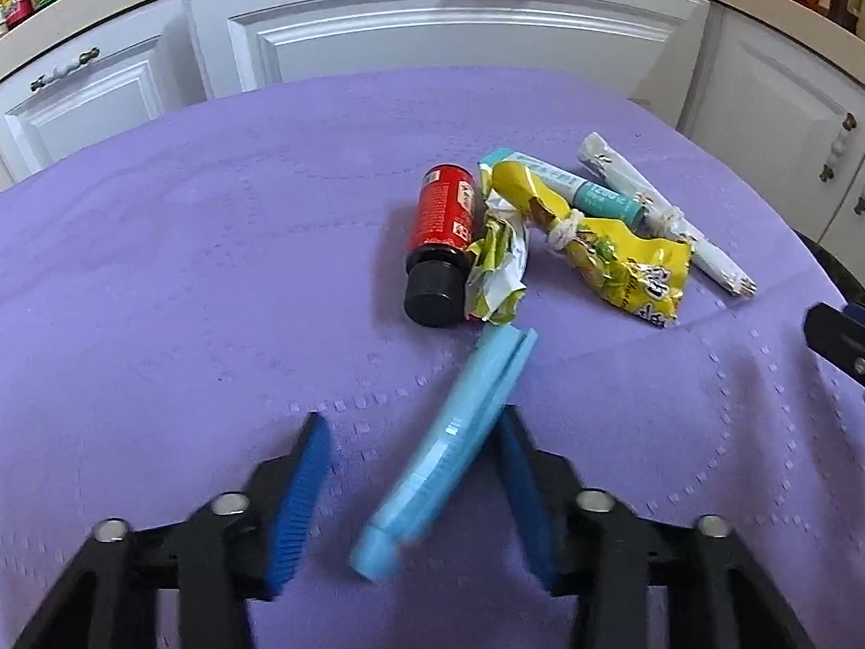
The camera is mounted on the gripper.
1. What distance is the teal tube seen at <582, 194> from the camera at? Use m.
0.177 m.
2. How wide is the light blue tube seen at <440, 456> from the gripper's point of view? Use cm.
1.4 cm.
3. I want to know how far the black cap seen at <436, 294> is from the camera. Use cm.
13.3 cm.
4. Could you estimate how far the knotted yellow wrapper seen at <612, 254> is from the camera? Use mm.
140 mm.
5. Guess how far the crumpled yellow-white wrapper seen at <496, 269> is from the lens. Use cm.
12.7 cm.
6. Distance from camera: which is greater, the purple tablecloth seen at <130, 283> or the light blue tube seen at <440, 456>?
The purple tablecloth.
